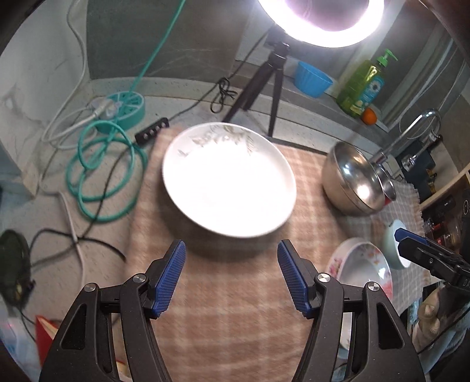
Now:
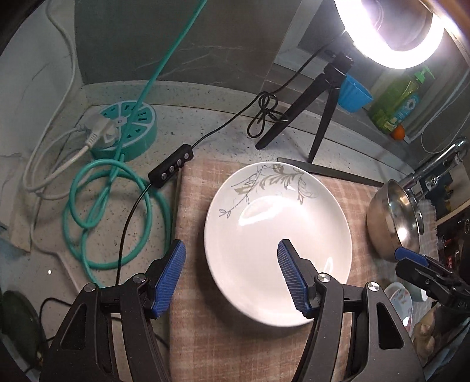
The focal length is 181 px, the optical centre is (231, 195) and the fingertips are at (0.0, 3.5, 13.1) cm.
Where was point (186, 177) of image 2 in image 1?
[160, 135]
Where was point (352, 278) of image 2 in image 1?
[305, 223]
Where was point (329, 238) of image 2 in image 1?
[275, 185]
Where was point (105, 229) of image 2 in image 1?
[98, 174]
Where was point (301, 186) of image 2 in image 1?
[249, 142]
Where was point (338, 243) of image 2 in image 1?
[283, 189]
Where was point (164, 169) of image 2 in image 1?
[145, 132]
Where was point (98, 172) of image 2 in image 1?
[98, 138]
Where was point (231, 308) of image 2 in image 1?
[188, 222]
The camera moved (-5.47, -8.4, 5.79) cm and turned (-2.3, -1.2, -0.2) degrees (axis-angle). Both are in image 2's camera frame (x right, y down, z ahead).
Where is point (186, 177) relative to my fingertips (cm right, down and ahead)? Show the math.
Match in image 1: (160, 135)
Lens distortion: too large to triangulate
Estimated depth ≈ 19.6 cm
Right of the camera = (x - centre x) × depth / focal length = (186 - 231) × 19.6 / 181 = -4.9 cm
Down from the camera = (y - centre y) × depth / focal length = (177 - 195) × 19.6 / 181 = -1.9 cm
Offset = (right, down, depth) - fingertips = (-4.9, -1.9, 19.6) - (0.0, 3.5, 13.1) = (-4.9, -5.4, 6.5) cm
Would the fingertips close on that exact spot? no
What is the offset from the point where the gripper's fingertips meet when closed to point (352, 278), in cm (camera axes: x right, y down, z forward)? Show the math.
Match in image 1: (305, 223)
Lens distortion: too large to triangulate
Estimated depth ≈ 19.5 cm
Right of the camera ≈ 17.2 cm
Down from the camera ≈ 11.8 cm
Offset = (right, down, depth) - fingertips = (17.2, 11.8, 19.5) - (0.0, 3.5, 13.1) = (17.2, 8.3, 6.4) cm
Would the fingertips close on that exact spot? no
